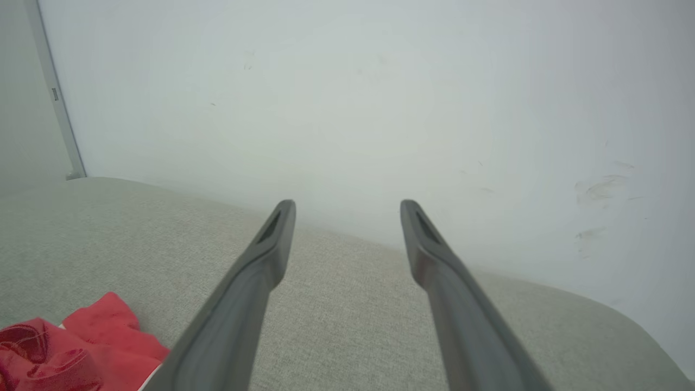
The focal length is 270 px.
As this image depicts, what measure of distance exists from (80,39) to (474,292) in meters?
1.111

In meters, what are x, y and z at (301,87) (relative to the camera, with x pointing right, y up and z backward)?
(-0.096, 0.227, -0.573)

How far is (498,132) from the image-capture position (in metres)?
0.492

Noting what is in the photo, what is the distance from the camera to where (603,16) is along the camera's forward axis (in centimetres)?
38.7

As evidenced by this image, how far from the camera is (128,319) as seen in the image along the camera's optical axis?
23.8cm

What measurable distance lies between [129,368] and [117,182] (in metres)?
0.530

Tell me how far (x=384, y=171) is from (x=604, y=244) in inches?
17.94

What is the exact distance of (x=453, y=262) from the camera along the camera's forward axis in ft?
0.257

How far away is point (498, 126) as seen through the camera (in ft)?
1.605

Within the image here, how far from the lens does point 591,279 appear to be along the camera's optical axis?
0.526 m

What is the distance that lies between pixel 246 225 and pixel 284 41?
0.387 m

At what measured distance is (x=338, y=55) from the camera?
0.529 m

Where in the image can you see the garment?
(76, 348)

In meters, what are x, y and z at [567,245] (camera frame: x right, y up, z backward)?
(0.448, -0.107, -0.520)

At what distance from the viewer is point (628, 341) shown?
304 millimetres

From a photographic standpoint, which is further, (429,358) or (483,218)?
(483,218)

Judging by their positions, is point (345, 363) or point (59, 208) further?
point (59, 208)

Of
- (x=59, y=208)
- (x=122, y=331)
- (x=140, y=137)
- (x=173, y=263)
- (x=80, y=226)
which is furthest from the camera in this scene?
(x=140, y=137)
